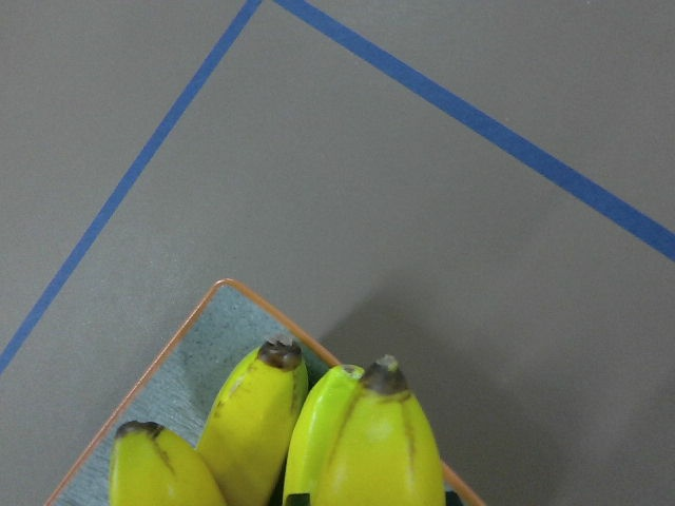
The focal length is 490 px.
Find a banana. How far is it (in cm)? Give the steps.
Location: (158, 469)
Opposite edges: (110, 463), (205, 463)
Apparent size = 205 - 110 = 95 px
Actual size: about 3.3 cm
Depth = focal length * actual size / apparent size = 490 * 3.3 / 95 = 17.0 cm
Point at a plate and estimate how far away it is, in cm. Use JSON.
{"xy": [233, 318], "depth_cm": 21.5}
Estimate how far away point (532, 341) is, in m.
0.230
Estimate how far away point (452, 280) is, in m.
0.245
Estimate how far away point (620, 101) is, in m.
0.229
